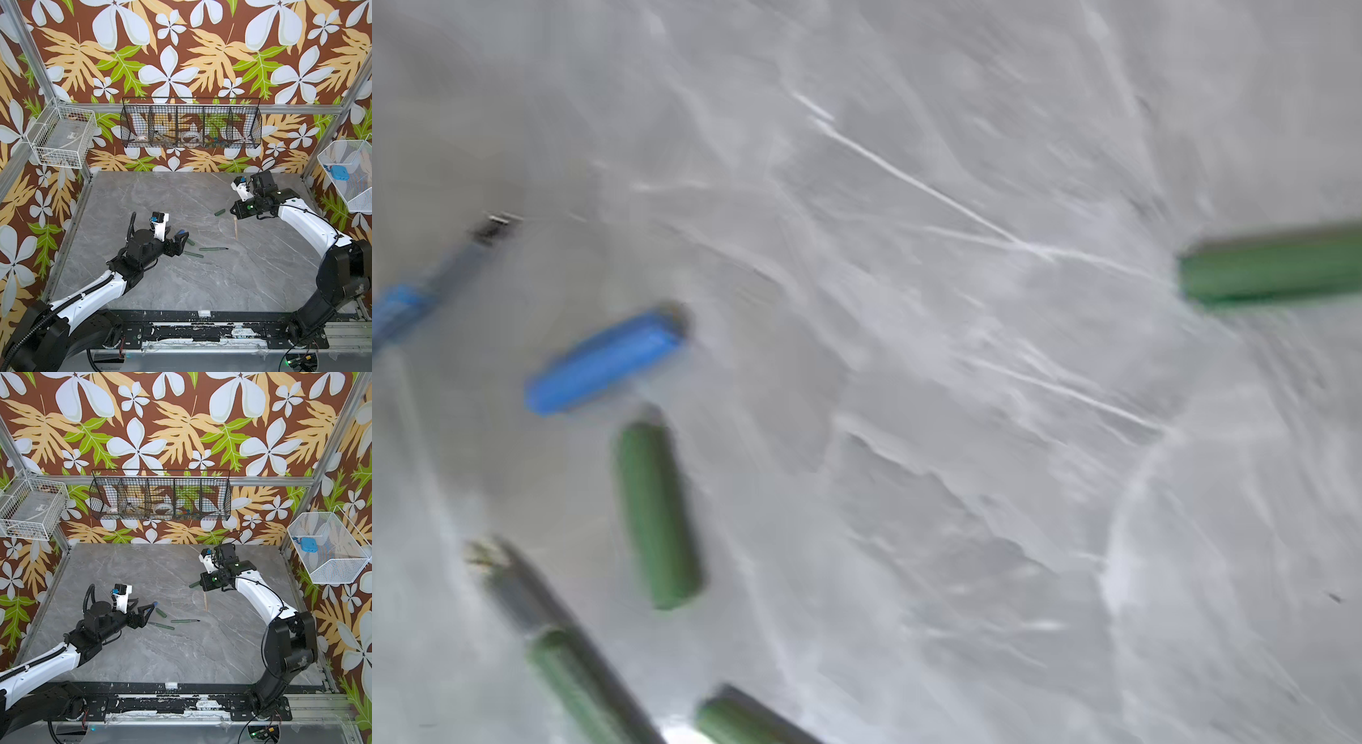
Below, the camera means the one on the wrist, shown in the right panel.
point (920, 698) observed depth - 26 centimeters.
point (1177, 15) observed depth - 26 centimeters.
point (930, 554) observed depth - 27 centimeters.
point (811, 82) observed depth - 31 centimeters.
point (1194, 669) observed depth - 23 centimeters.
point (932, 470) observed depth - 27 centimeters.
